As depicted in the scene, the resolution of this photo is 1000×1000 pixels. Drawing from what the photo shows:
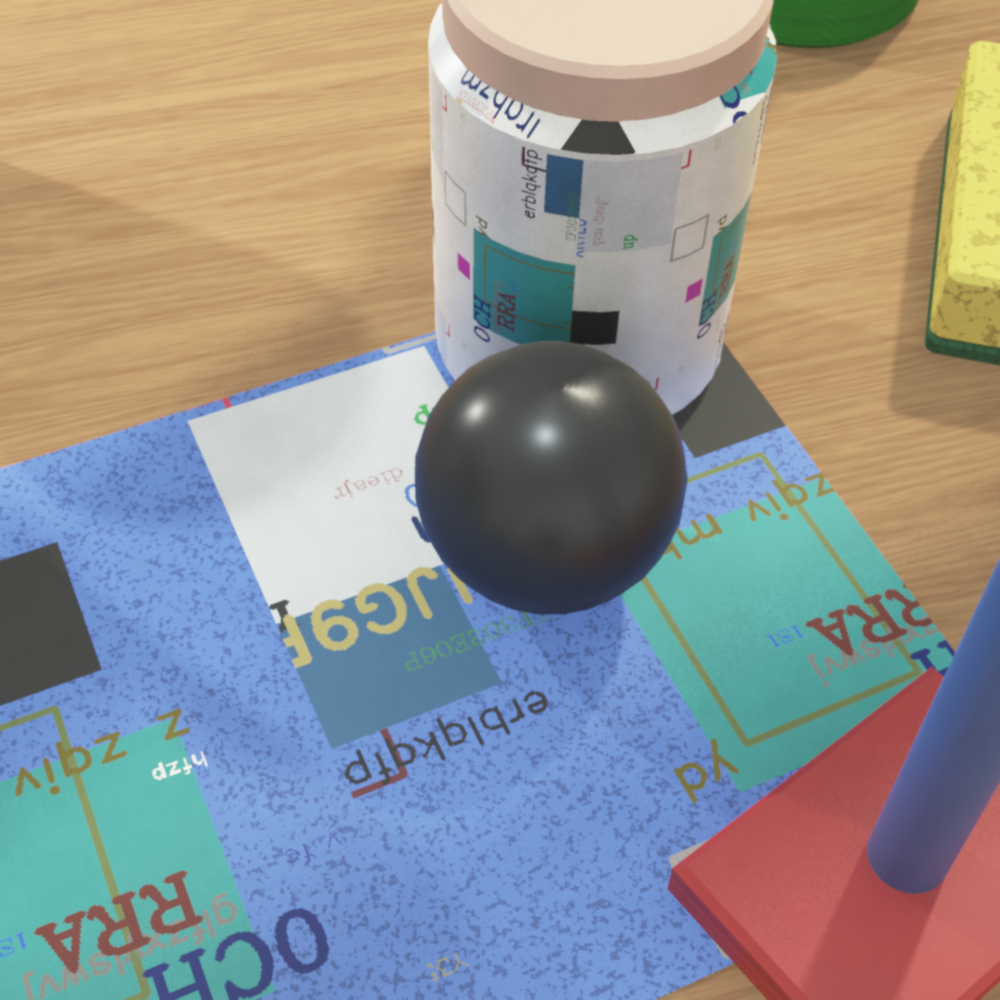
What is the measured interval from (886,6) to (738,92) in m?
0.210

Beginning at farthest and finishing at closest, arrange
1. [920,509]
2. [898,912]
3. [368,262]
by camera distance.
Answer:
[368,262], [920,509], [898,912]

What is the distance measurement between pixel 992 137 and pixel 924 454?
107mm

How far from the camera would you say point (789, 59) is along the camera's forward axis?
0.538 meters

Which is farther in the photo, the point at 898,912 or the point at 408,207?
the point at 408,207

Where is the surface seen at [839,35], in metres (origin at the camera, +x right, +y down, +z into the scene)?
(0.118, -0.161, 0.534)

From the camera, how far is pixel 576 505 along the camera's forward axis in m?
0.345

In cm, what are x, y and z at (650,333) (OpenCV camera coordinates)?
(3.8, -4.3, 39.4)

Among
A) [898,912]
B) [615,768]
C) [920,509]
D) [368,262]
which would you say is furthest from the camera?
[368,262]

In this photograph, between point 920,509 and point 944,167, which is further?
point 944,167

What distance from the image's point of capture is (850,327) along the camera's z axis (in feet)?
1.502

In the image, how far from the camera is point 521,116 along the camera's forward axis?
347 mm

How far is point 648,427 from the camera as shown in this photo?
0.355 meters

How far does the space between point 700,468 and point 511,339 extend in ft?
0.217

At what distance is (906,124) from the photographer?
0.517 metres

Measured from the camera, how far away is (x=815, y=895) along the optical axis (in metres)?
0.331

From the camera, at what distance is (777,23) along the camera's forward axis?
0.532 meters

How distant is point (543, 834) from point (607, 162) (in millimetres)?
154

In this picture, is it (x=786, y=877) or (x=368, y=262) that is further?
(x=368, y=262)

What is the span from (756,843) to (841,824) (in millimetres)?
20

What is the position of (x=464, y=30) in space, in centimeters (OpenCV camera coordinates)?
(-0.8, -10.5, 34.5)

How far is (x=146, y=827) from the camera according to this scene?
35.5 cm

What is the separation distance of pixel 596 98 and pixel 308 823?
176 millimetres
